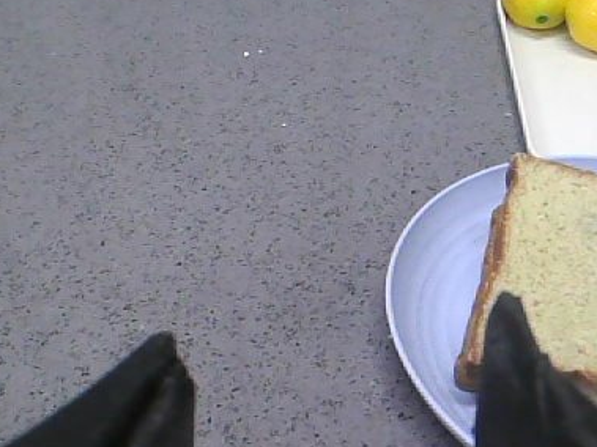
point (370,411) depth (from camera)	0.344 meters
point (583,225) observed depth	0.357 meters
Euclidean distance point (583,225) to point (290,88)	0.261 meters
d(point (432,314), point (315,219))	0.101 meters
